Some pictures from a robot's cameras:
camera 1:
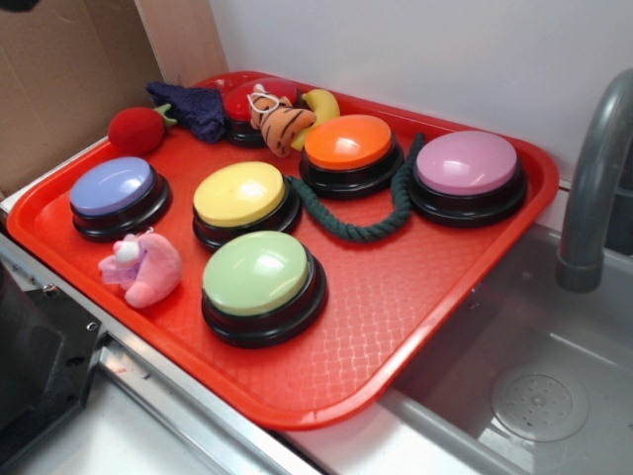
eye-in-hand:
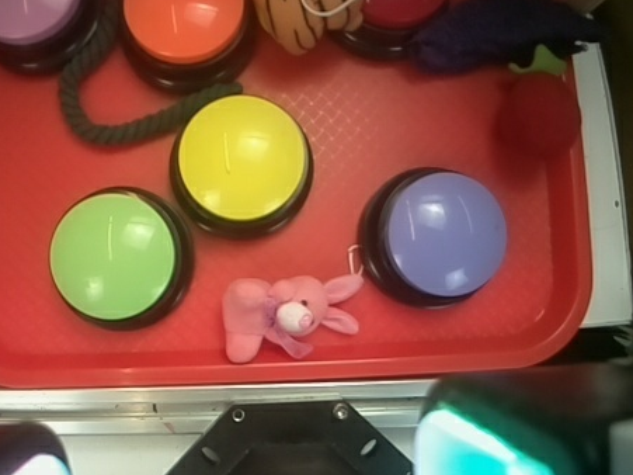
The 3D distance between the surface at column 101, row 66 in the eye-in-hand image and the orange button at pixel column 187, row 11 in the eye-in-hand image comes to 7 centimetres.
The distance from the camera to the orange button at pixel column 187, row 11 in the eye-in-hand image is 27 centimetres.
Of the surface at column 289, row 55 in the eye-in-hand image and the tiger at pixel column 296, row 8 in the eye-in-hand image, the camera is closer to the tiger at pixel column 296, row 8 in the eye-in-hand image.
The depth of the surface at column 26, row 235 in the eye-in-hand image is 27 centimetres.
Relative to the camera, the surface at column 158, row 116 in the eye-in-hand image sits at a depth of 29 centimetres.
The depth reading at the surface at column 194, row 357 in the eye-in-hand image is 27 centimetres.
